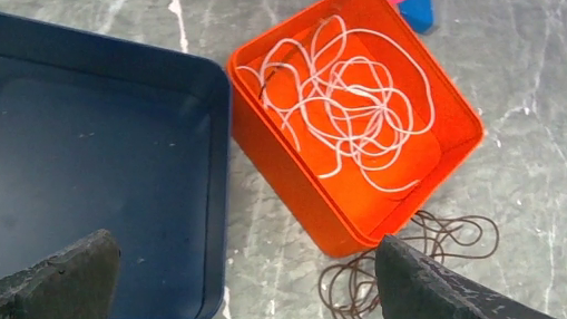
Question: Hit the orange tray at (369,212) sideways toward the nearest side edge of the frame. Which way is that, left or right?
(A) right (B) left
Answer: (A)

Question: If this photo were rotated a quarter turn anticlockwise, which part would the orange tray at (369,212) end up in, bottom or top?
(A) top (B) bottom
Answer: (A)

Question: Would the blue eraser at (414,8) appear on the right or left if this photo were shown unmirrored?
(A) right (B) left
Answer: (A)

